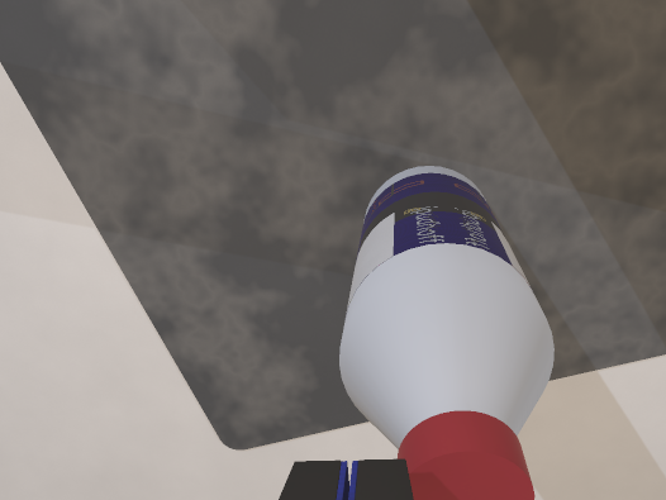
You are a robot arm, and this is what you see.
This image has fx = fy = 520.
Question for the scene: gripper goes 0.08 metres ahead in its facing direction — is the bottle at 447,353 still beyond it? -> no
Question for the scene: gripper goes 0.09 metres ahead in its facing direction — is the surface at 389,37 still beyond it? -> yes
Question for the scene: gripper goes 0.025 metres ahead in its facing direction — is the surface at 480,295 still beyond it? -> yes
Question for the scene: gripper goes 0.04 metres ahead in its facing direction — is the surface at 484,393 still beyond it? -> no
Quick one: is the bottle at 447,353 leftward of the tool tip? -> no
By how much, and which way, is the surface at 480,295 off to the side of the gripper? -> right: 3.2 centimetres
